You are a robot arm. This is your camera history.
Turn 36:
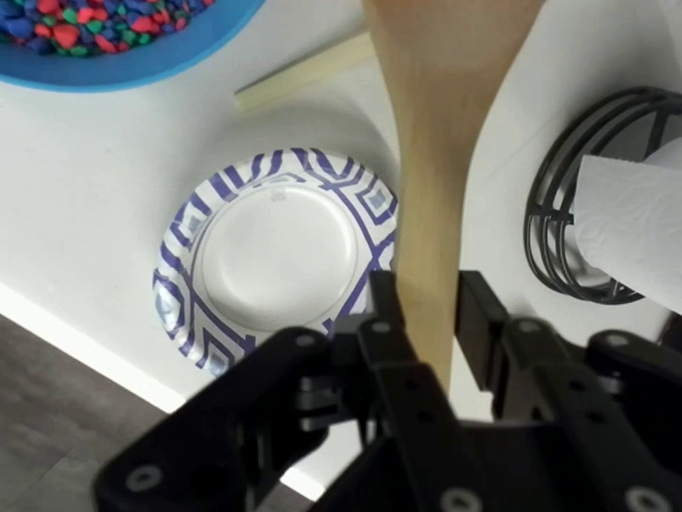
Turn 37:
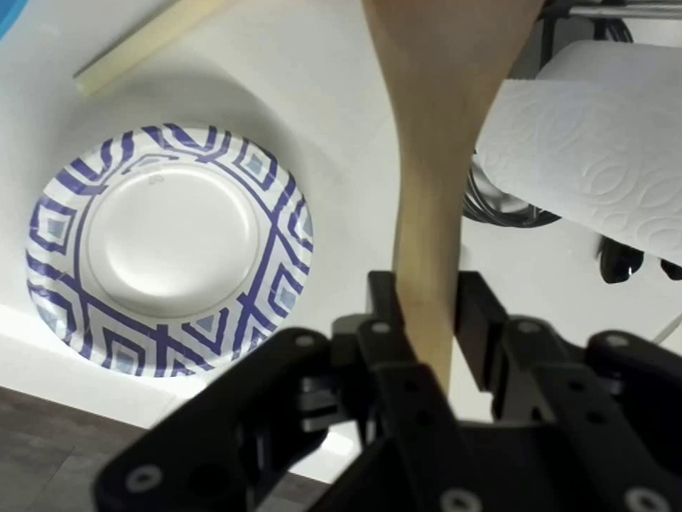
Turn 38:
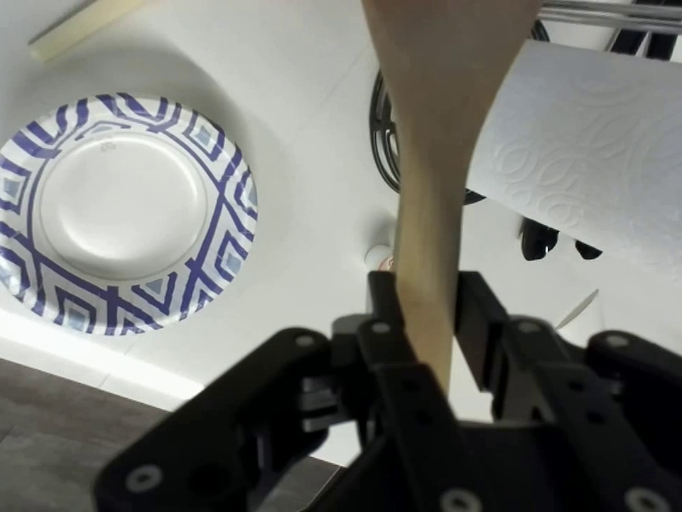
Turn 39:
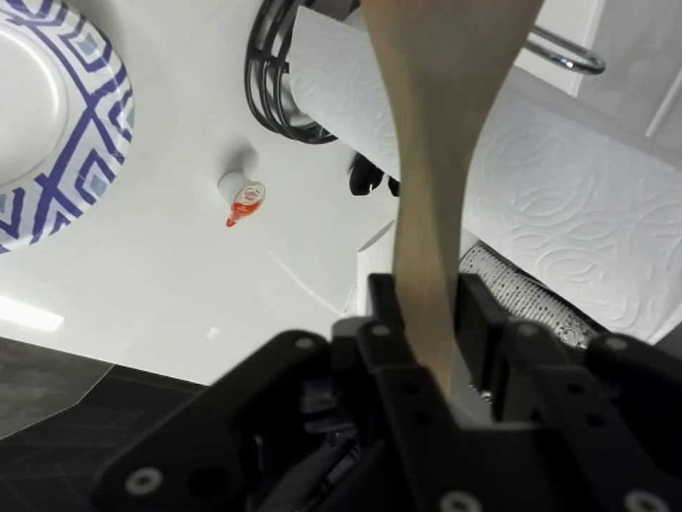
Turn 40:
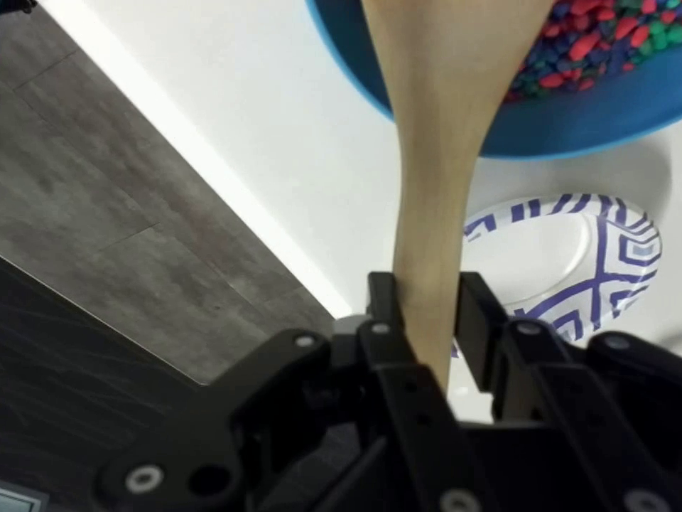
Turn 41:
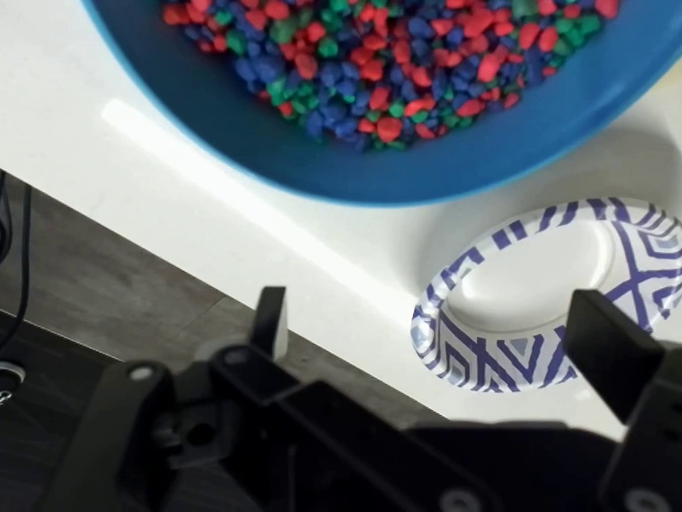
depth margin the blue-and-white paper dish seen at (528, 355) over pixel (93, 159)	11.1 centimeters.
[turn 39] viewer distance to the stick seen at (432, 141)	16.0 centimeters.
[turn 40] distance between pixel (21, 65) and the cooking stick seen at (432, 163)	124.2 centimeters.
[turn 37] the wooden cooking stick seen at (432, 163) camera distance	16.0 centimeters.
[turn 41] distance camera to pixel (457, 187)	18.2 centimeters.
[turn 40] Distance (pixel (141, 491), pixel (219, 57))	19.2 centimeters.
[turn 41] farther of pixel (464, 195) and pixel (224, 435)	Pixel (464, 195).
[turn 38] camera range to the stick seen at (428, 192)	16.2 centimeters.
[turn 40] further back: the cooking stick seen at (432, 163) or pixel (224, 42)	Pixel (224, 42).
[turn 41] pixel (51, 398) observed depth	176.7 centimeters.
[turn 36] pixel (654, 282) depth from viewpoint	31.3 centimeters.
